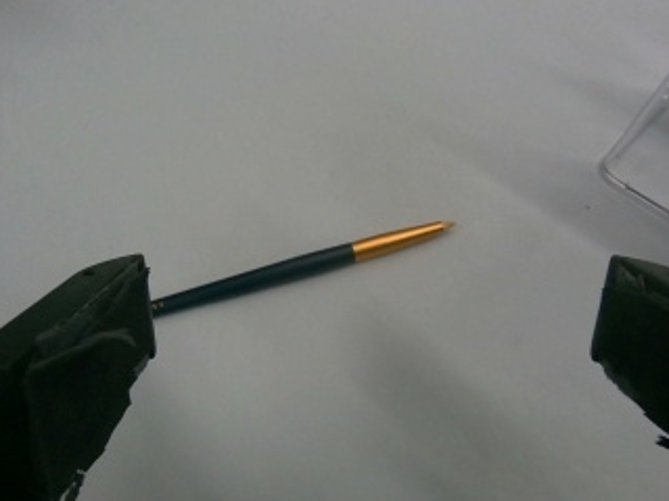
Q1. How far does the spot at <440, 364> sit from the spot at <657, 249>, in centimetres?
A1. 9.3

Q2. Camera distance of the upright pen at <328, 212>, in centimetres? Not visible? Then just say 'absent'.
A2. absent

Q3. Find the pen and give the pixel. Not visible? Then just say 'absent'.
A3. <304, 264>

